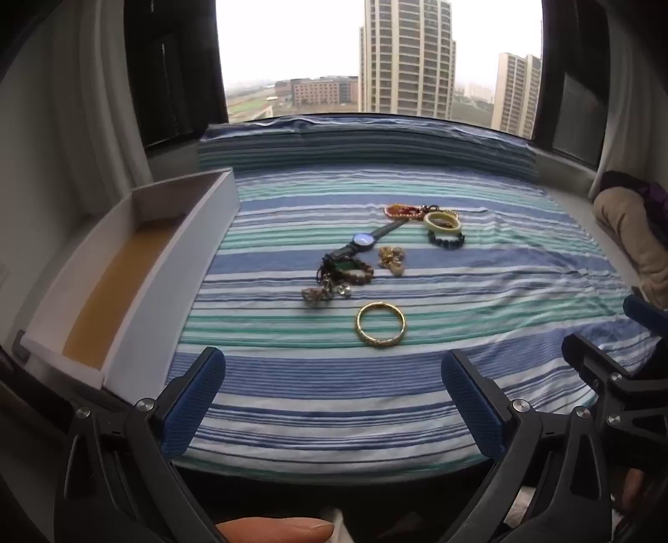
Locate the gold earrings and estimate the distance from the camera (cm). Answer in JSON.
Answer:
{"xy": [391, 259], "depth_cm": 41.0}

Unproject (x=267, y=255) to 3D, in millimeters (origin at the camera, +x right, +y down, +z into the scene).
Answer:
(-111, -35, 432)

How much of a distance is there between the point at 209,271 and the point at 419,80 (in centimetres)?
92.5

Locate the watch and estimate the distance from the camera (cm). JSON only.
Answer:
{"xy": [362, 240], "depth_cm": 44.3}

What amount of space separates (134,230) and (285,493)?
2.195ft

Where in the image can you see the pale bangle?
(442, 222)

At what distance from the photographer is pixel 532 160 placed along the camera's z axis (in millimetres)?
669

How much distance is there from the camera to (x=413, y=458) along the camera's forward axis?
0.20m

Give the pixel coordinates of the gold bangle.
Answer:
(380, 323)

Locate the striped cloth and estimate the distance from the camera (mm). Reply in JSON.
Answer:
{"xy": [525, 359], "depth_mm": 265}

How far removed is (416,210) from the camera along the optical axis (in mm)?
512

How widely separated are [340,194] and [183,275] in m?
0.39

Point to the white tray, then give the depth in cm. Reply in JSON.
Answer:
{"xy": [138, 301], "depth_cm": 23.6}

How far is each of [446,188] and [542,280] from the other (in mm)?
358

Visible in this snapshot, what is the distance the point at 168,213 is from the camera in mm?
539

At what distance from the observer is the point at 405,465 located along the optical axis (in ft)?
0.66

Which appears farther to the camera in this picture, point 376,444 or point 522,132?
point 522,132

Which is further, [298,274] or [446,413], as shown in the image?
[298,274]

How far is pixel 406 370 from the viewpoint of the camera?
0.28 m

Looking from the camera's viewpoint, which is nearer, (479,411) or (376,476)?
(479,411)

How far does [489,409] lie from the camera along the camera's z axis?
6.5 centimetres

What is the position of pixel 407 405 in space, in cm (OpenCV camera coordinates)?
(8.2, 14.2, 24.7)

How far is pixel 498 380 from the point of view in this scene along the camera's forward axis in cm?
25.1
